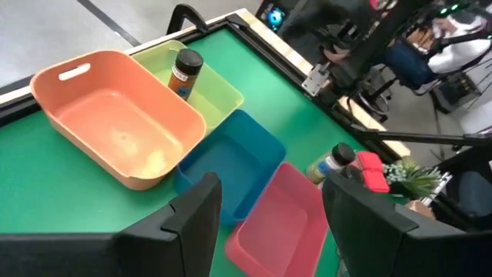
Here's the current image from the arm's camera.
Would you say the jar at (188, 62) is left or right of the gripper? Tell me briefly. left
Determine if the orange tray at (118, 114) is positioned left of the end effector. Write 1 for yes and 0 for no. 1
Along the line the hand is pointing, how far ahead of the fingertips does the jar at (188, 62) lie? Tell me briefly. The jar at (188, 62): 33.5 cm.
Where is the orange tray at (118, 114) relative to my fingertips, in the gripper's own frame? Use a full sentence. Move 23.0 cm to the left, 4.4 cm down and 31.1 cm forward.
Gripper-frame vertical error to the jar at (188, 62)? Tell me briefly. You'd move 3.7 cm up.
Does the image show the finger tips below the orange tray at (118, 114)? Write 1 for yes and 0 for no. 1.
